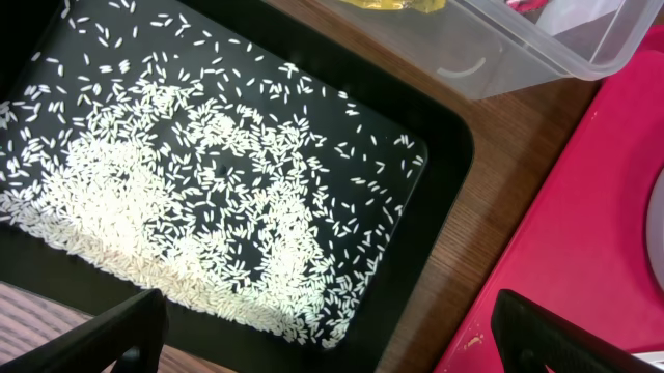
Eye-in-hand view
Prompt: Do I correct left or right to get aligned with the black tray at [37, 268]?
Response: left

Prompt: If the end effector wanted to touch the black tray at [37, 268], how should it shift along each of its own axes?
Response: Left 15.7 centimetres, down 4.5 centimetres, forward 7.0 centimetres.

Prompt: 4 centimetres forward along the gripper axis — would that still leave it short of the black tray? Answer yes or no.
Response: Yes.

